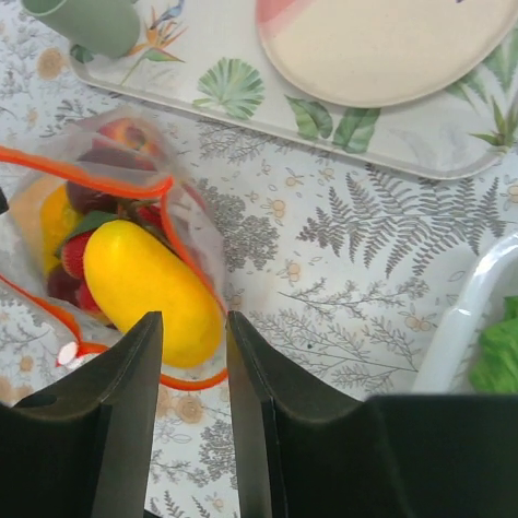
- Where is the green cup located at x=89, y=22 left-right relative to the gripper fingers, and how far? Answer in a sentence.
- The lateral offset of the green cup located at x=89, y=22 from the gripper fingertips is 10.2 cm to the left.
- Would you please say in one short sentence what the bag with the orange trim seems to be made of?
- It seems to be made of a thin, see-through mesh material.
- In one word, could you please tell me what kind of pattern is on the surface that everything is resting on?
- Botanical
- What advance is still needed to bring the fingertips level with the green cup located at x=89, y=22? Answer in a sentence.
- Along where the gripper points, the separation between its tips and the green cup located at x=89, y=22 is 35.2 cm.
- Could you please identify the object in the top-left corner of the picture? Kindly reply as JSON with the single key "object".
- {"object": "cup"}
